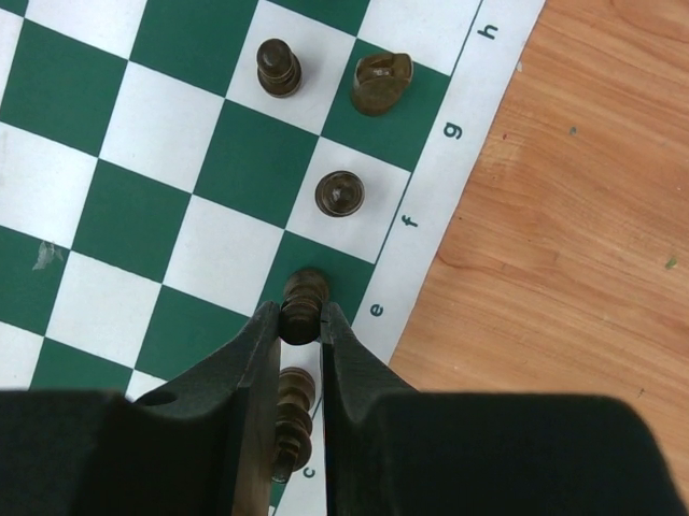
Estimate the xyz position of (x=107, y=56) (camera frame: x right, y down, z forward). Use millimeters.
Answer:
(-85, -73, 160)

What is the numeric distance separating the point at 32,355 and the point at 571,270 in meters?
0.214

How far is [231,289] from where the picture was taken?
0.177 meters

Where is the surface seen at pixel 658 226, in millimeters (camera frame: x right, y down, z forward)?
(122, -12, 185)

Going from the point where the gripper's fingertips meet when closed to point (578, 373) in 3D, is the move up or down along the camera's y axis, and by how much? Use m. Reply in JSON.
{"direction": "down", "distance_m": 0.028}

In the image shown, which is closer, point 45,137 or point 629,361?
point 45,137

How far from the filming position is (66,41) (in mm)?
158

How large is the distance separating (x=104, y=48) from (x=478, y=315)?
0.563ft

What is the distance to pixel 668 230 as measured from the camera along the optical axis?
0.185 meters

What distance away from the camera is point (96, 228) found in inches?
6.67

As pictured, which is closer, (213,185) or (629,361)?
(213,185)

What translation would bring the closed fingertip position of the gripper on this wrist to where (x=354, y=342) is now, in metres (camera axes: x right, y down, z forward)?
(0.016, 0.001, -0.042)

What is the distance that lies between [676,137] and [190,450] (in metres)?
0.204

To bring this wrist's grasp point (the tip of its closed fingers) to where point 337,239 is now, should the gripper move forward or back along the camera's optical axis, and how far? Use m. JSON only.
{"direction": "forward", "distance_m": 0.028}

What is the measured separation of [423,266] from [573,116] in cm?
7.8

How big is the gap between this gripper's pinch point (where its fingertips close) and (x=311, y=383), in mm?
44

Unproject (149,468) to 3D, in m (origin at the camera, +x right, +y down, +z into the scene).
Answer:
(-0.018, 0.019, 0.041)

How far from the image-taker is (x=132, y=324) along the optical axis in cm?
17.6

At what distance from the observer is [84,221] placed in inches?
6.64

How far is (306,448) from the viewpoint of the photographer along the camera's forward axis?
0.467ft

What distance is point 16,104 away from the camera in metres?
0.160

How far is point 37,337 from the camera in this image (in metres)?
0.174

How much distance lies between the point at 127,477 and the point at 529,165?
17.4cm

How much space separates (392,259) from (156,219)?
0.297 ft

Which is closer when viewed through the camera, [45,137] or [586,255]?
[45,137]
